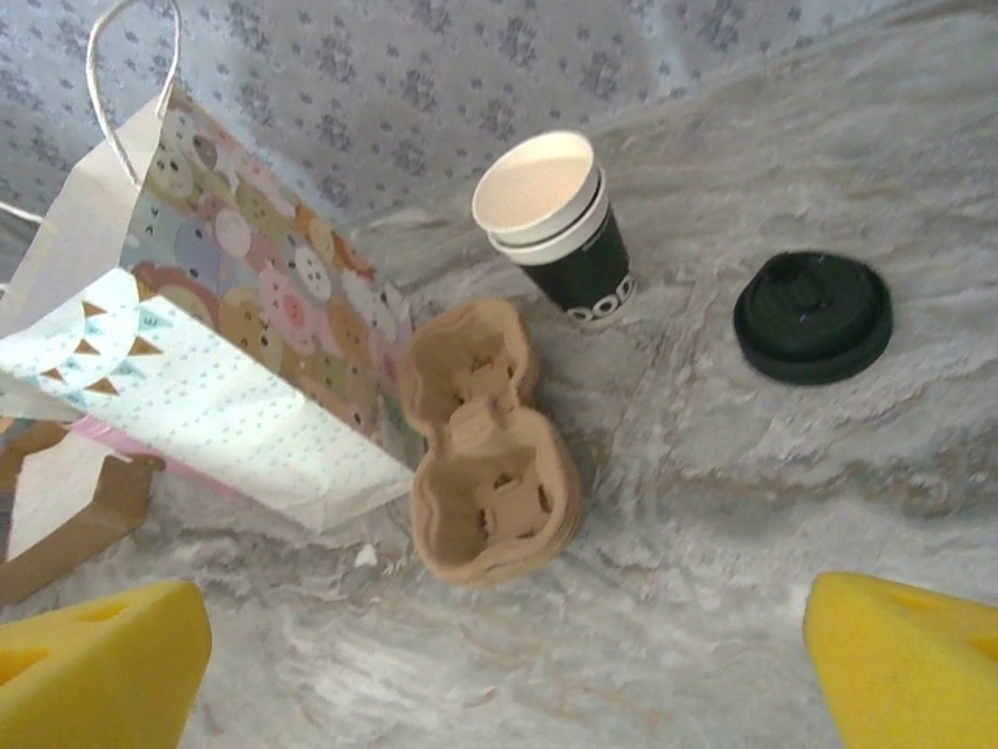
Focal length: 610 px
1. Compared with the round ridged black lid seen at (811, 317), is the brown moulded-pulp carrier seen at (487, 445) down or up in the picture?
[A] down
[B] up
A
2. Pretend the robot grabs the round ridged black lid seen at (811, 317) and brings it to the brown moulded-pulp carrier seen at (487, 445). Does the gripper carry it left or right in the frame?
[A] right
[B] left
B
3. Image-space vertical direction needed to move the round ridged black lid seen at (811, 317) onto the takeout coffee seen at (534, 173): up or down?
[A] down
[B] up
B
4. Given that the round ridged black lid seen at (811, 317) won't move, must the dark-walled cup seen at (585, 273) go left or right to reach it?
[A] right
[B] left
A
